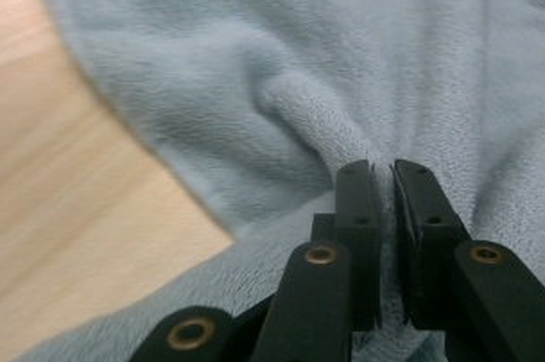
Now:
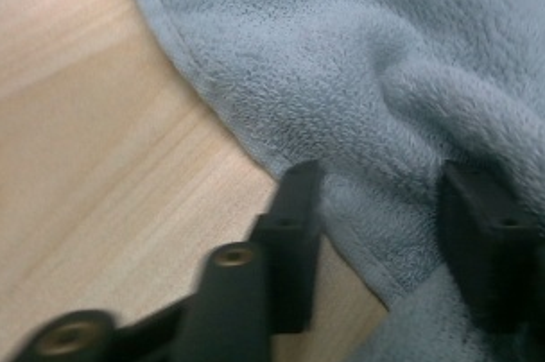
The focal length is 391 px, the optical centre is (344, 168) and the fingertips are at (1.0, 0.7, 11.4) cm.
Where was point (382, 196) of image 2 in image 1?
[250, 174]
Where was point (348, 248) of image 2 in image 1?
[220, 212]
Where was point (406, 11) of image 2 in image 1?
[283, 35]
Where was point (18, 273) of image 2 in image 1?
out of view
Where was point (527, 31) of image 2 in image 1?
[369, 40]
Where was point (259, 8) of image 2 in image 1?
[160, 28]
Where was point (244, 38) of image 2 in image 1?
[142, 51]
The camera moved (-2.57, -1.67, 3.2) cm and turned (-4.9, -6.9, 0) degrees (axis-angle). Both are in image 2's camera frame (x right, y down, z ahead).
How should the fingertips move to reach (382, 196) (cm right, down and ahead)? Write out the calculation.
In image 1: (250, 174)
Lens distortion: small
With the camera's turn undone = (250, 174) rotated by (4.9, 6.9, 0) degrees = (299, 141)
Parallax in x = 299 - 382 = -83 px
Pixels from centre = 299 - 344 = -45 px
Depth = (focal length * move right - pixels from centre * move ahead) / parallax = (391 * (-2.57) - (-45) * 3.2) / (-83) = (-1004.87 - (-144)) / (-83) = -860.87 / (-83) = 10.4 cm
Right of the camera = (x - centre x) * depth / focal length = (382 - 344) * 10.4 / 391 = 1.0 cm
Down from the camera = (y - centre y) * depth / focal length = (196 - 168) * 10.4 / 391 = 0.7 cm
Offset = (right, down, depth) - fingertips = (1.0, 0.7, 10.4) - (1.0, 0.7, 11.4) = (0.0, 0.0, -1.0) cm
Between the fingers? yes
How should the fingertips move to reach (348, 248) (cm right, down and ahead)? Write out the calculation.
In image 1: (220, 212)
Lens distortion: small
With the camera's turn undone = (220, 212) rotated by (4.9, 6.9, 0) degrees = (271, 178)
Parallax in x = 271 - 348 = -77 px
Pixels from centre = 271 - 344 = -73 px
Depth = (focal length * move right - pixels from centre * move ahead) / parallax = (391 * (-2.57) - (-73) * 3.2) / (-77) = (-1004.87 - (-233.6)) / (-77) = -771.27 / (-77) = 10.0 cm
Right of the camera = (x - centre x) * depth / focal length = (348 - 344) * 10.0 / 391 = 0.1 cm
Down from the camera = (y - centre y) * depth / focal length = (248 - 168) * 10.0 / 391 = 2.0 cm
Offset = (right, down, depth) - fingertips = (0.1, 2.0, 10.0) - (1.0, 0.7, 11.4) = (-0.9, 1.3, -1.4) cm
Between the fingers? yes
